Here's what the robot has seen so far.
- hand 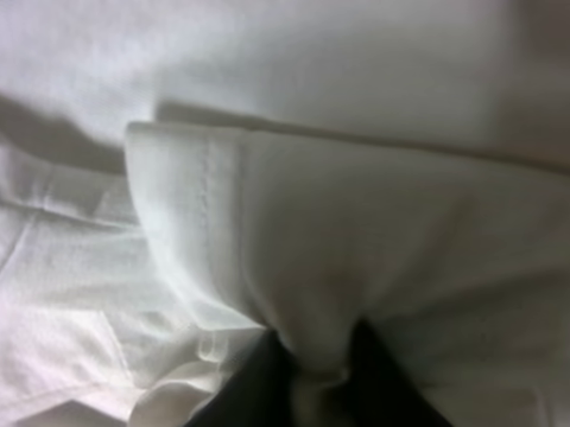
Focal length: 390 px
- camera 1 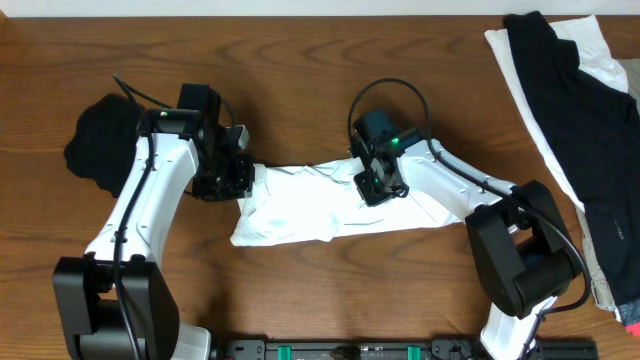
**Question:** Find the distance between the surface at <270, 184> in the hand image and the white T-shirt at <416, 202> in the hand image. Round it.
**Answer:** 3 cm

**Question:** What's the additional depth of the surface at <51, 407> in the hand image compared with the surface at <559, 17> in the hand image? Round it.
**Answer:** Around 5 cm, I think.

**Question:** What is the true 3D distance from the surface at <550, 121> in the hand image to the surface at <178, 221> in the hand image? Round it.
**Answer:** Roughly 8 cm in a straight line.

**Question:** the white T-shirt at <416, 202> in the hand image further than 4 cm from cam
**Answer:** yes

